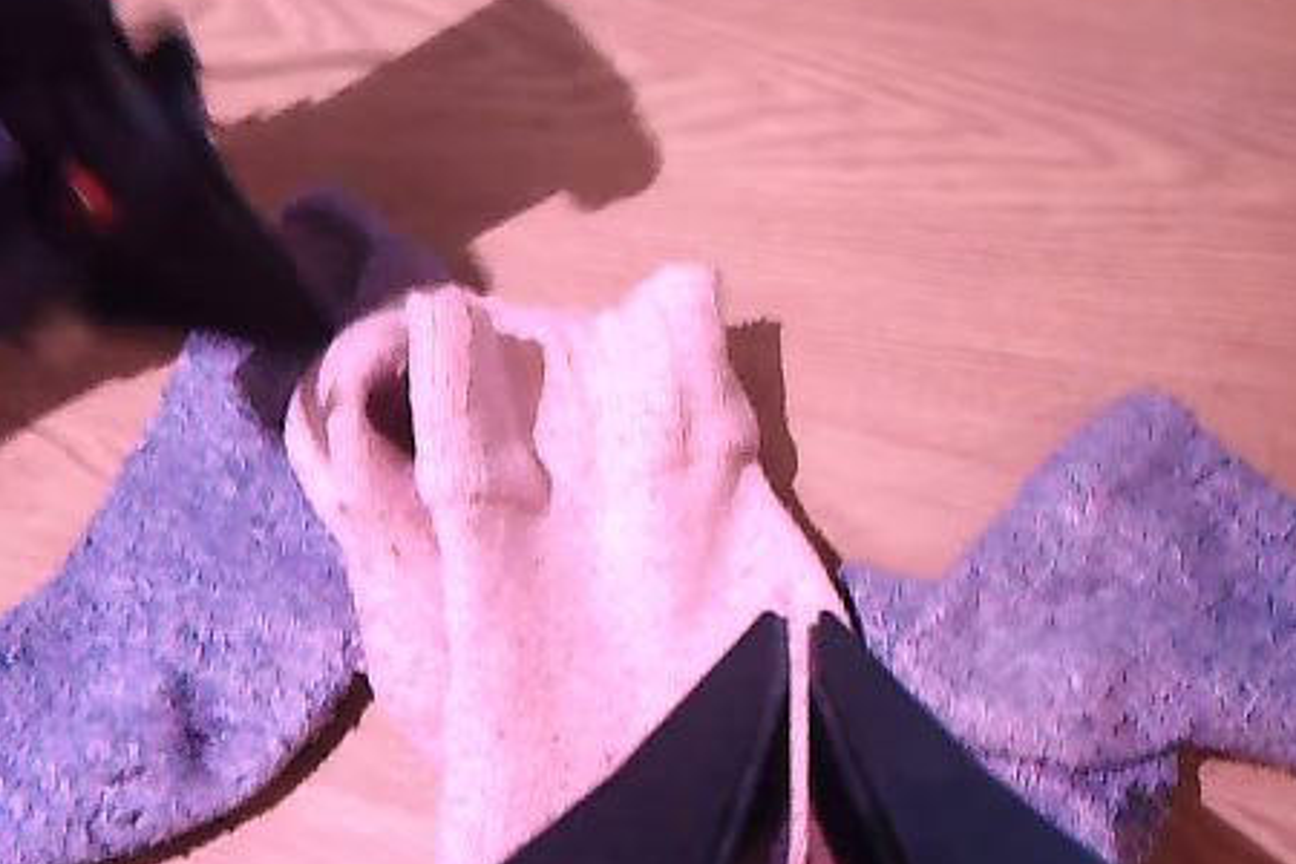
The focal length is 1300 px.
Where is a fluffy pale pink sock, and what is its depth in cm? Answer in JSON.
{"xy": [542, 493], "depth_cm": 31.7}
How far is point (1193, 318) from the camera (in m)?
0.363
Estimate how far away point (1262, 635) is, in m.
0.293
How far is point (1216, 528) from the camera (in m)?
0.317
